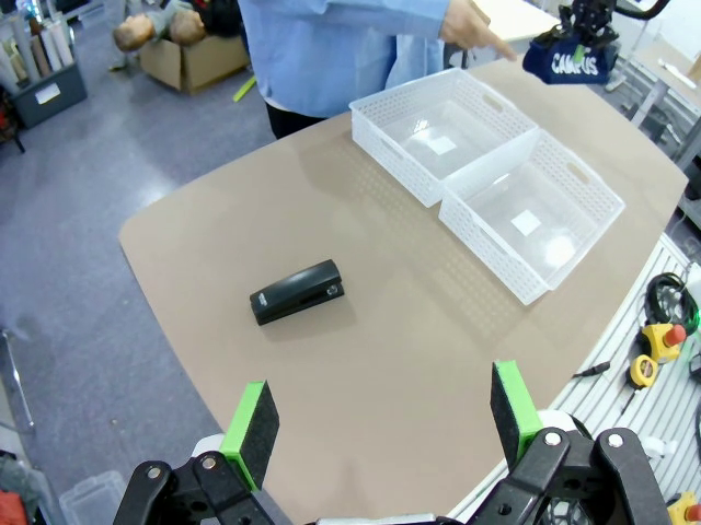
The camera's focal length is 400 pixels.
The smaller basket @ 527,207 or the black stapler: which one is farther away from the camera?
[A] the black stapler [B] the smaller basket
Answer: B
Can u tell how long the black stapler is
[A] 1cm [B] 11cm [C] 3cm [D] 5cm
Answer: B
